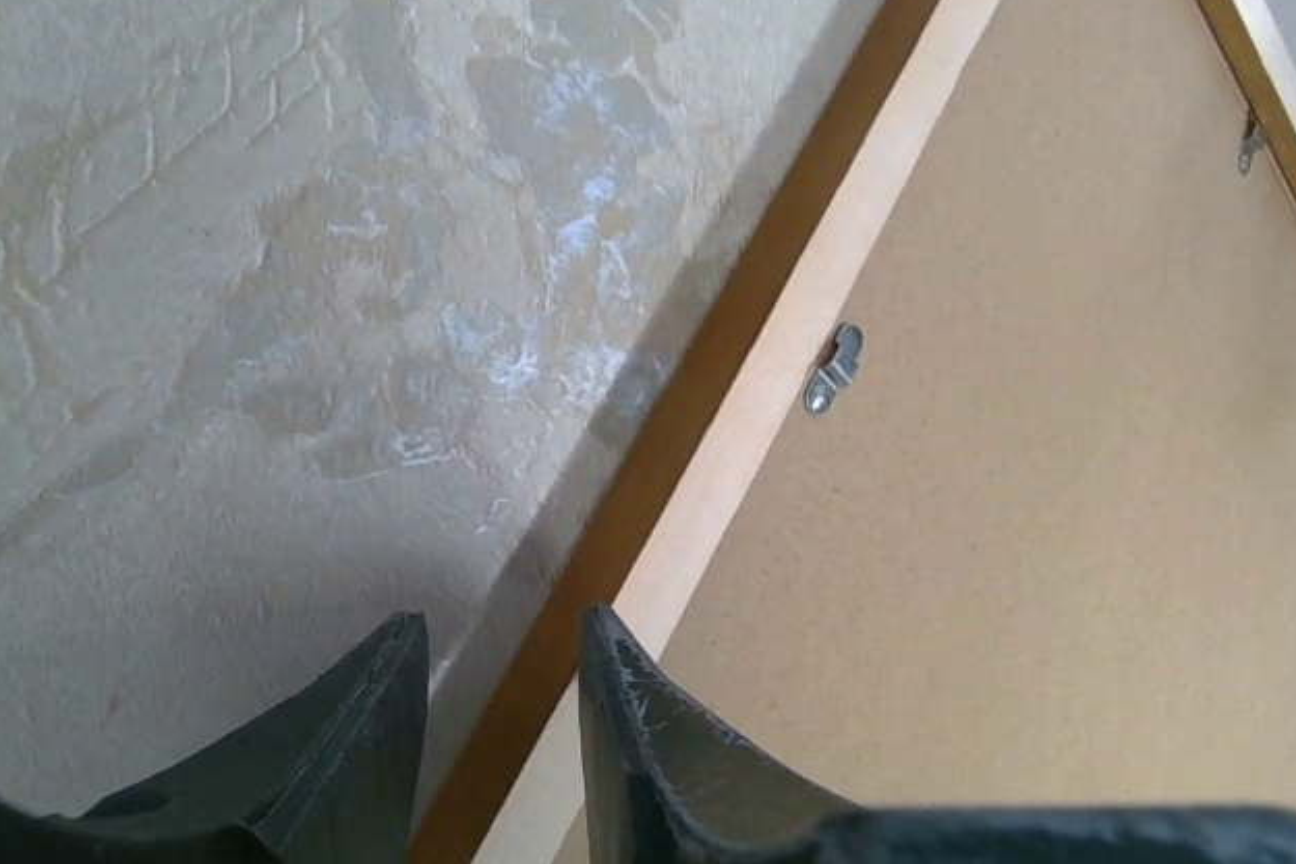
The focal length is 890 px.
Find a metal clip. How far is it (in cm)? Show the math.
Position in the image: (832, 376)
Endpoints: (812, 415), (860, 327)
Size in the image = √((860 - 812)² + (415 - 327)²) = 100 px
Actual size ≈ 2.3 cm
Depth = focal length · actual size / size in the image = 890 · 2.3 / 100 = 20.5 cm
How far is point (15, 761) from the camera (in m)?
0.125
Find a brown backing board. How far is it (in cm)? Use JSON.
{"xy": [1058, 591], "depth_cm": 24.7}
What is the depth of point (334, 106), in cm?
14.4
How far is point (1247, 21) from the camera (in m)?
0.268
